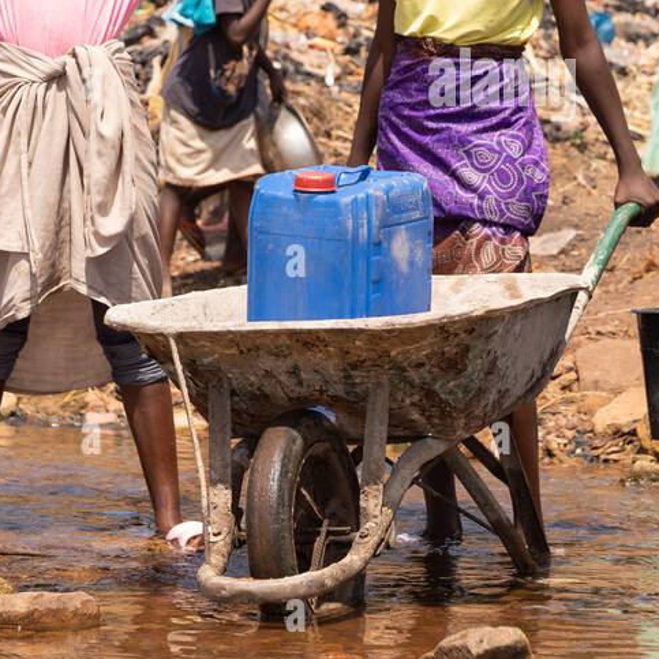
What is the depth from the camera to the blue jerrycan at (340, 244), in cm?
370.5
